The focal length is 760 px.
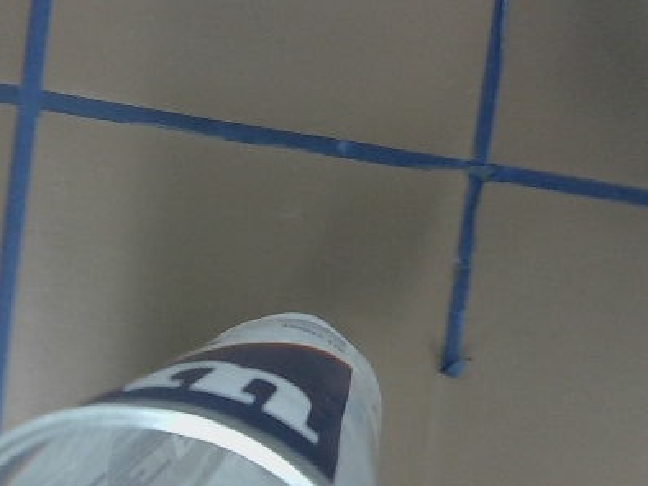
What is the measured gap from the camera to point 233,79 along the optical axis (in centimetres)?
41.1

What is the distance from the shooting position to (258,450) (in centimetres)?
14.7

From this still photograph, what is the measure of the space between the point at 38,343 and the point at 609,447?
1.088 ft

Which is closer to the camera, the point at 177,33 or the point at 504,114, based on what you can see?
the point at 177,33

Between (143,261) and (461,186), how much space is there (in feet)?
0.597

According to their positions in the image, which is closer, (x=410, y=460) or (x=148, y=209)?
(x=148, y=209)

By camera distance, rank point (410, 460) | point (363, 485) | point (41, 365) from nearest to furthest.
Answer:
point (363, 485) < point (41, 365) < point (410, 460)

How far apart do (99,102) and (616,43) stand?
295mm

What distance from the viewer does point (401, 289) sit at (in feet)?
1.404

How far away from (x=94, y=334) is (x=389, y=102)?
20.4 cm

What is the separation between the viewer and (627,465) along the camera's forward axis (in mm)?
452

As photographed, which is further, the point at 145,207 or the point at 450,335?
the point at 450,335

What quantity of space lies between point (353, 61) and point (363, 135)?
41 mm

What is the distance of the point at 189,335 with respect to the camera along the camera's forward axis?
408 mm

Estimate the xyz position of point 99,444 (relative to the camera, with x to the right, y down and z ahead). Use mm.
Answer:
(-67, 60, 222)

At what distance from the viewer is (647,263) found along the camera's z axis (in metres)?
0.453

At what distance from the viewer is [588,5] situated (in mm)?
445

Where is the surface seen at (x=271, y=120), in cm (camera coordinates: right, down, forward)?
(-2.9, -6.6, 41.4)

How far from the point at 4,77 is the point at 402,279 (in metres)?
0.237

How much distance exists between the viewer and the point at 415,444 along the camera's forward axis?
430mm

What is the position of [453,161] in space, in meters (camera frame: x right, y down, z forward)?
(0.073, -0.046, 0.432)

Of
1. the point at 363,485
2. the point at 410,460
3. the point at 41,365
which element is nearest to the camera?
the point at 363,485

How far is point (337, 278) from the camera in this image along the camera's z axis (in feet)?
1.383
